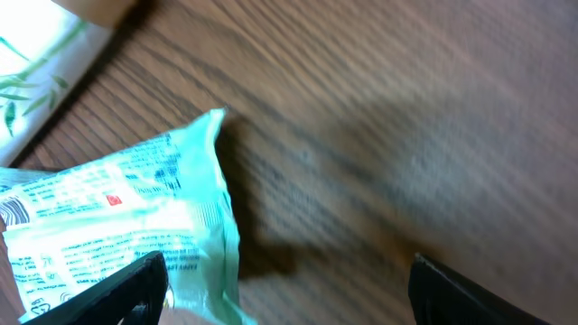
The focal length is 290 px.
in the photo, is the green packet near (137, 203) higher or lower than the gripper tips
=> higher
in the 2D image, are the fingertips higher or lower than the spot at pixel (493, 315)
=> higher
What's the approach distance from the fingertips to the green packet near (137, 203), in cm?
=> 2.8
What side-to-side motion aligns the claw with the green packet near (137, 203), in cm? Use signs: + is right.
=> -6.0
